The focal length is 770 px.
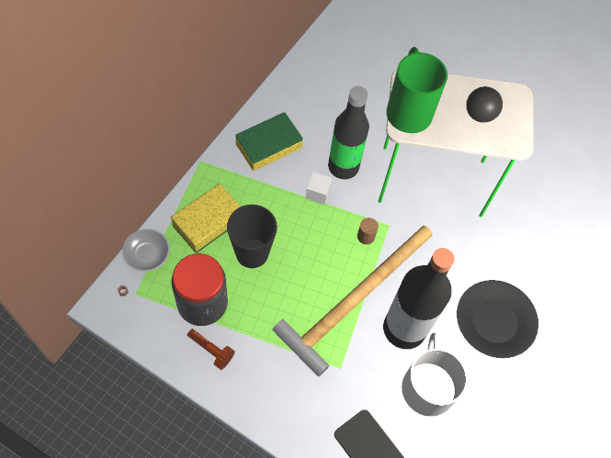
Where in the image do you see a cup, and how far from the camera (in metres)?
(252, 234), 1.371 metres

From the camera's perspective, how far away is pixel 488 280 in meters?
1.36

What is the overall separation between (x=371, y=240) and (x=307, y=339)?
0.22 m

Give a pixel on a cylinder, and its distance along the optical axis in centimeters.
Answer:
(367,230), 135.9 centimeters

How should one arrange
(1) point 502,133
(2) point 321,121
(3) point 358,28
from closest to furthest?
(1) point 502,133 → (2) point 321,121 → (3) point 358,28

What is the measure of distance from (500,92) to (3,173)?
87.1cm

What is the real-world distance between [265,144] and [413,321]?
457 mm

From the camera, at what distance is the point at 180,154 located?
2024mm

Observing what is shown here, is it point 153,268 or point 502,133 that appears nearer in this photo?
point 502,133

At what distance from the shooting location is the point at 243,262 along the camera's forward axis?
1342 mm

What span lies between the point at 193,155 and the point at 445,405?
1149 mm

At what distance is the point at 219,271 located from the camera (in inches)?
48.21

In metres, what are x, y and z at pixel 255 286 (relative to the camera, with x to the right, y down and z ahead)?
(-0.087, 0.101, 1.348)

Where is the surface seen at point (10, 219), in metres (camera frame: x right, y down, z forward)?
(-0.563, -0.018, 1.469)

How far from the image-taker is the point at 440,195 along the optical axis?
145.1 centimetres

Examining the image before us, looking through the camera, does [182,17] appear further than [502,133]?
Yes

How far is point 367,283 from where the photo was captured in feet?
4.38

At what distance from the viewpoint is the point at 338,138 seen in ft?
4.41

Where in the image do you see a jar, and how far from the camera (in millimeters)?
(199, 289), 1209 millimeters

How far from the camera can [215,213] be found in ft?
4.48

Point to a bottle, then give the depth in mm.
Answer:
[419,301], 1138 mm
